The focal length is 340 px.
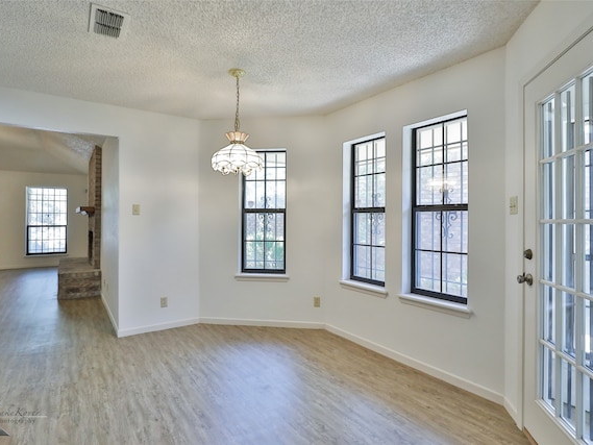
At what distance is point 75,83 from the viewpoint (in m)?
3.24

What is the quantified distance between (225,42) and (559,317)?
272cm

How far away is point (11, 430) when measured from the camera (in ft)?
6.87

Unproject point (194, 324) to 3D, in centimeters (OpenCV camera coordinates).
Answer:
(-130, 129, 429)

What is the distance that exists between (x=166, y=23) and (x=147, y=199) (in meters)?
2.30

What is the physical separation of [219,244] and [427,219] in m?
2.52

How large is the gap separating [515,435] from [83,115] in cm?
473

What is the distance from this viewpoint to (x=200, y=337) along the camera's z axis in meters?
3.86

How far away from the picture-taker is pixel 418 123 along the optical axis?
10.2ft

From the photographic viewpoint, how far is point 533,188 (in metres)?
2.06

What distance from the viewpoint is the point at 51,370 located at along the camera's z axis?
2.97 meters

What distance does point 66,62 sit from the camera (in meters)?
2.80

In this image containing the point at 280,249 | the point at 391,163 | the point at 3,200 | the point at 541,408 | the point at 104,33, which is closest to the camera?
the point at 541,408

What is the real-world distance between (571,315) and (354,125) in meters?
2.68

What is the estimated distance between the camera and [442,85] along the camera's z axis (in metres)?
2.91

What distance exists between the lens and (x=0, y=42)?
8.16 feet

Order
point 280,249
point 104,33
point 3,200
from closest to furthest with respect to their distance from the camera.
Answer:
1. point 104,33
2. point 280,249
3. point 3,200

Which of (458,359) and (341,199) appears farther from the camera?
(341,199)

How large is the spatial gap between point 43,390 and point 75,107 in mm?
2779

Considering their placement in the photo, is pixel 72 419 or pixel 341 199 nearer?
pixel 72 419

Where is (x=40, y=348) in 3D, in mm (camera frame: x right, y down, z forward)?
(-2659, 1307, 3492)

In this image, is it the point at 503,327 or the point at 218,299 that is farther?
the point at 218,299

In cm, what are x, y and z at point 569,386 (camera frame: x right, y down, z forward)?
(138, 83, 172)
